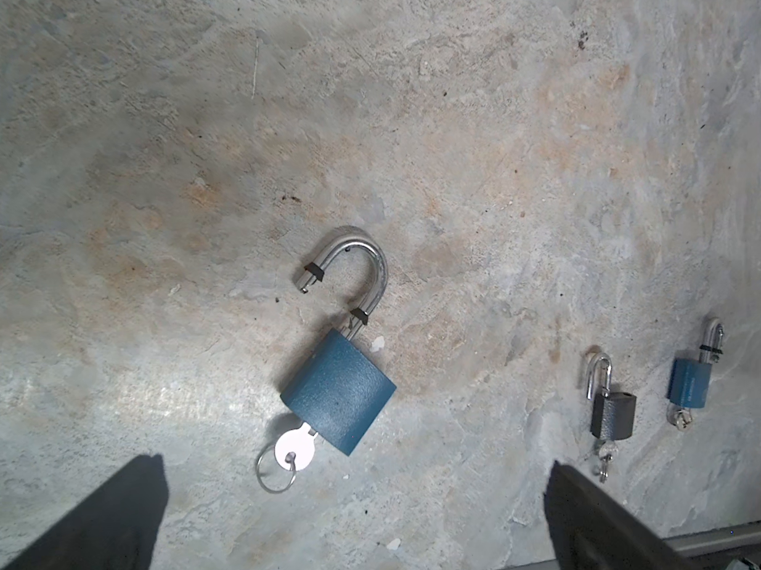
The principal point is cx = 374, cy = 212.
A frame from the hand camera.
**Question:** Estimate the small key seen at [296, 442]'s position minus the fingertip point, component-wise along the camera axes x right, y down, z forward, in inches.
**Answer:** (-1.0, 1.4, 3.8)

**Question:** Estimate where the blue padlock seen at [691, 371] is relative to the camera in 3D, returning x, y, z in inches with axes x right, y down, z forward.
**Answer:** (10.7, 3.9, 13.1)

